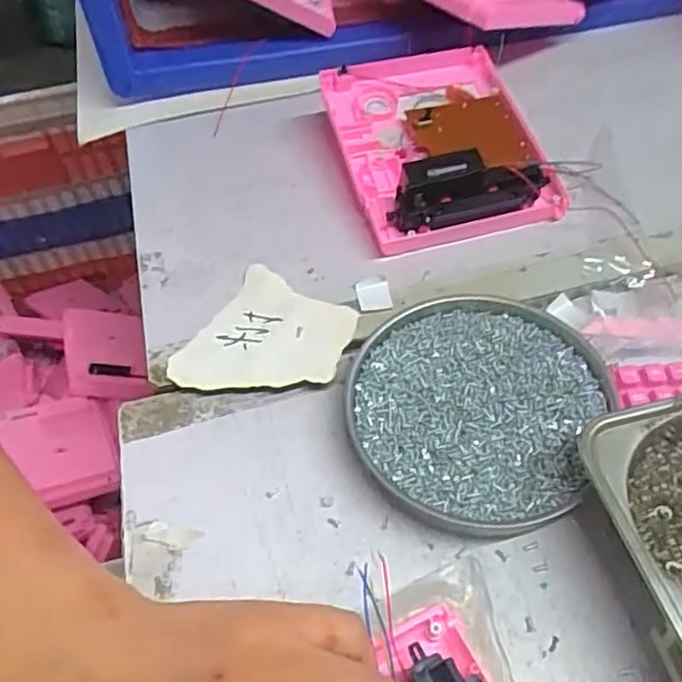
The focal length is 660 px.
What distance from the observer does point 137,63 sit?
536 millimetres

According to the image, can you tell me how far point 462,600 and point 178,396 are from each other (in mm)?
194

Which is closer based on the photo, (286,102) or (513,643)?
(513,643)

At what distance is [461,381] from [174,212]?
0.244 metres

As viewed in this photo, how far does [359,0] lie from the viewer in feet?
1.973

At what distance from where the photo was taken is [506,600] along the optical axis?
302mm

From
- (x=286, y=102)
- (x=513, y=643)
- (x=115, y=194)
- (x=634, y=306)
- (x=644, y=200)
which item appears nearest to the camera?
(x=513, y=643)

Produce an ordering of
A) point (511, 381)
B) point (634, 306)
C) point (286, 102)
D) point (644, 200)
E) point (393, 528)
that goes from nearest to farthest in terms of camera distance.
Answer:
point (393, 528) < point (511, 381) < point (634, 306) < point (644, 200) < point (286, 102)

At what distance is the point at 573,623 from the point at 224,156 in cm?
39.8

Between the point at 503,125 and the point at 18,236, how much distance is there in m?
1.028

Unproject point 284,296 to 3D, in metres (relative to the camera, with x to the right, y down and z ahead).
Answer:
(-0.036, -0.028, 0.412)

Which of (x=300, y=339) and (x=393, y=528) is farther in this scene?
(x=300, y=339)

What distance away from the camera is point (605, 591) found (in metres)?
0.300

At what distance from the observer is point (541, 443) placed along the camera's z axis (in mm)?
335

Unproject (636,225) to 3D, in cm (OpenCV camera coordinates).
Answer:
(19.6, -7.6, 43.6)

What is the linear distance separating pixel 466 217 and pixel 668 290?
0.430 feet

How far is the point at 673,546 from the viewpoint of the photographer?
280 millimetres

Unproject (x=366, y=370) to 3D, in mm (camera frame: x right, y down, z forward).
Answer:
(14, 16, 361)

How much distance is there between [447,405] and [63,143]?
3.123 feet

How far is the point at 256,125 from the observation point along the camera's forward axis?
531 millimetres

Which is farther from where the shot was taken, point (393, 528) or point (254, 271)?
point (254, 271)

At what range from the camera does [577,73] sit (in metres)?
0.555

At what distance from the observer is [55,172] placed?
111.6 cm
